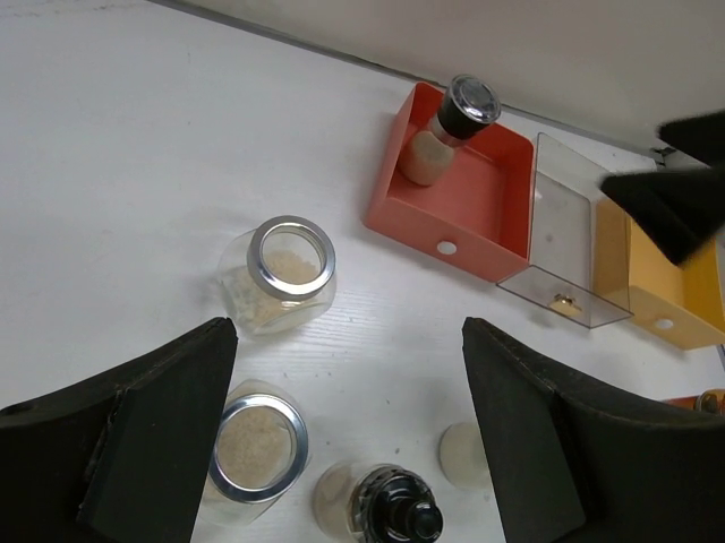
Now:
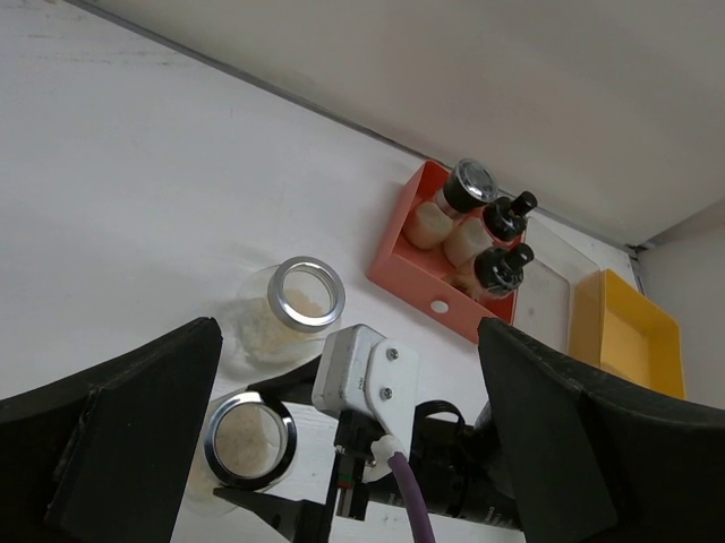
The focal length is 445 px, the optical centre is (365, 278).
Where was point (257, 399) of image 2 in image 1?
moved
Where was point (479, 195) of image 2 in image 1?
[479, 116]
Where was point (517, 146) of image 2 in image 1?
[520, 52]
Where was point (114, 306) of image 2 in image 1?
[88, 294]
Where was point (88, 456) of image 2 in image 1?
on the gripper
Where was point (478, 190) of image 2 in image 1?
[477, 111]
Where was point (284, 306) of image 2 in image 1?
[267, 276]
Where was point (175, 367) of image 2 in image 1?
on the gripper
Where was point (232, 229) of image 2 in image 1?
[207, 191]
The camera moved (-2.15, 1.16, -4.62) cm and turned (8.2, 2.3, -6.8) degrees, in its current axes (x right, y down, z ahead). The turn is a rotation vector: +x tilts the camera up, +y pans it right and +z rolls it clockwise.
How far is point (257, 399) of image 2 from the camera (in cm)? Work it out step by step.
In image 1: it moved, so can't triangulate
Depth ~ 32.9 cm
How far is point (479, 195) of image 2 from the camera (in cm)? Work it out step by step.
In image 1: (479, 116)
Lens distortion: small
Without the rotation = (479, 116) rotated by (-8.2, -2.3, 6.8) degrees = (470, 199)
Parallax in x = 470 - 479 = -9 px, too small to triangulate
Depth ~ 51.7 cm
